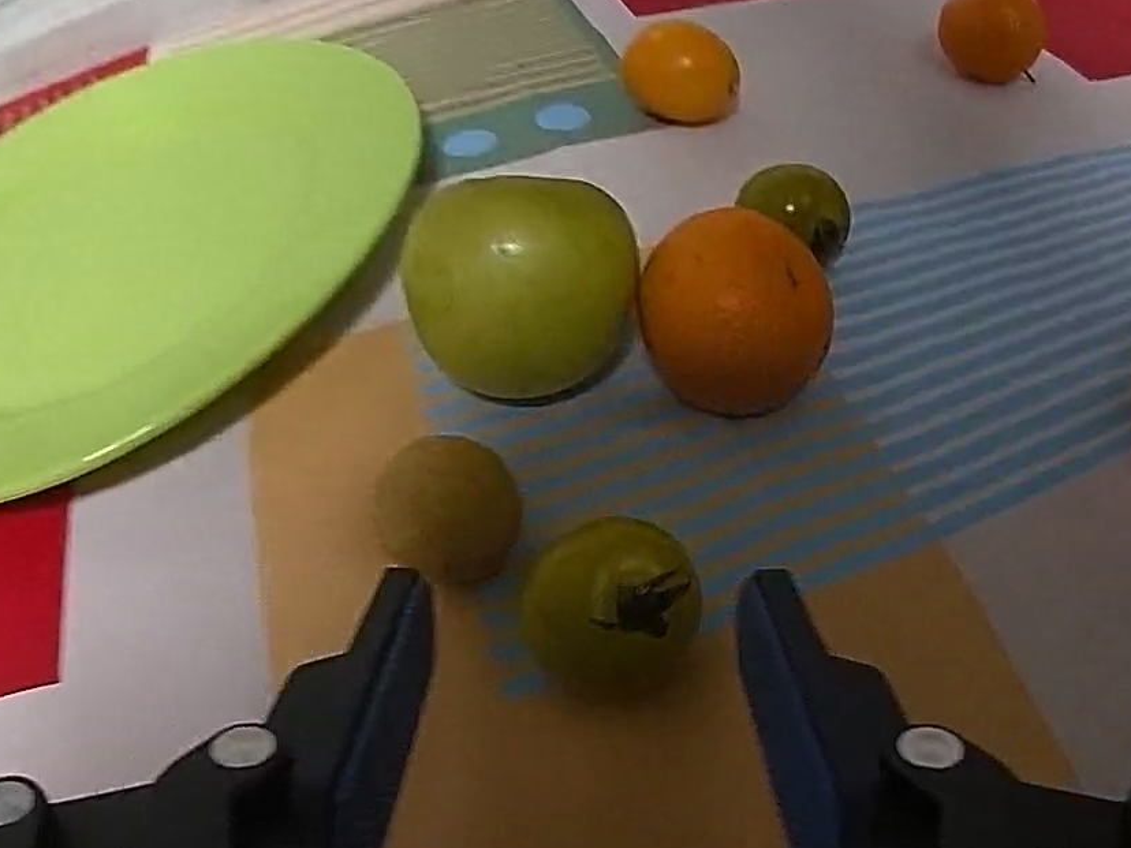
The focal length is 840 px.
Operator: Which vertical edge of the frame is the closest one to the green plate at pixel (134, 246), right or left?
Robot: left
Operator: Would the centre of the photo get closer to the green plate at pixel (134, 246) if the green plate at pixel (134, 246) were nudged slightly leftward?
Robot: no
